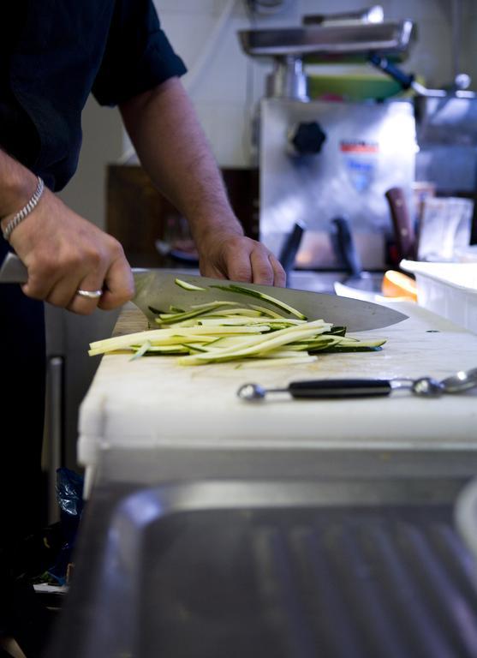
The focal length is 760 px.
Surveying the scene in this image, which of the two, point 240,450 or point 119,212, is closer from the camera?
point 240,450

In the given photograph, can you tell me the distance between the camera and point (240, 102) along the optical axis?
121 inches

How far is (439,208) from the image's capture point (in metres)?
2.12

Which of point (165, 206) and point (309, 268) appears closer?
point (309, 268)

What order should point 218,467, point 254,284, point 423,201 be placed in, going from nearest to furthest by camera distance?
point 218,467
point 254,284
point 423,201

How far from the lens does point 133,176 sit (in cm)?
300

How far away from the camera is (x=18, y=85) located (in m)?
1.11

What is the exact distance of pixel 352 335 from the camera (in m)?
1.03

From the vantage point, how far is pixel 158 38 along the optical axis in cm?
147

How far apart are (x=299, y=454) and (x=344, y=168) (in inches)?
76.4

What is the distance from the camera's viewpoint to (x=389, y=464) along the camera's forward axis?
60 centimetres

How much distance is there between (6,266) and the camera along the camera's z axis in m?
0.82

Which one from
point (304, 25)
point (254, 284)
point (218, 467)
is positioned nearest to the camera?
point (218, 467)

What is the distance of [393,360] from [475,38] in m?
2.69

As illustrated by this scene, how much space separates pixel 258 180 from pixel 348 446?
210 centimetres

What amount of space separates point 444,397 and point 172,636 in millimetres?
367

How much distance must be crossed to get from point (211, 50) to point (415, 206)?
1.09m

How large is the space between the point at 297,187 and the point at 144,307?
149 cm

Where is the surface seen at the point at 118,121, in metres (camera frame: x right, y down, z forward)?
(-0.48, -0.83, 3.04)

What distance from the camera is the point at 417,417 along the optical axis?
65 cm

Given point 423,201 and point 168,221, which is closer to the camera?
point 423,201

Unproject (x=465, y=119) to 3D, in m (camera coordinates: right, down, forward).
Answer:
(0.79, -0.73, 2.66)

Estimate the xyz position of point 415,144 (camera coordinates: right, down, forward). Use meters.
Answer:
(0.60, -0.62, 2.56)
